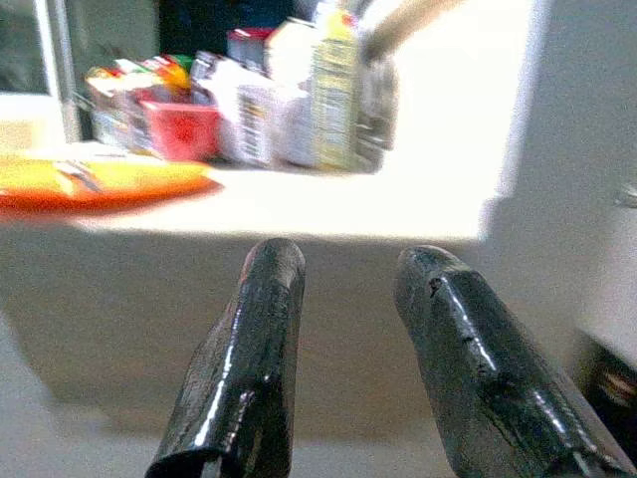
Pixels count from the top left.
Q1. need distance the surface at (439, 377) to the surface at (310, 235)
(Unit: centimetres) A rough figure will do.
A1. 21 cm

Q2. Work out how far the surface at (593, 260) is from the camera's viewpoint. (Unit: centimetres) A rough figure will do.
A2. 30 cm

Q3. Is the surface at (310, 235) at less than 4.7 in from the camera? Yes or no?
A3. no

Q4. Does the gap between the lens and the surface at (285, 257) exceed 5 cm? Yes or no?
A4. yes

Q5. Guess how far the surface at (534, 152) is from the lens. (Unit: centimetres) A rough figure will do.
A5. 27 cm

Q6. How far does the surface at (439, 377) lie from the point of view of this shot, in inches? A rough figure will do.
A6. 3 in

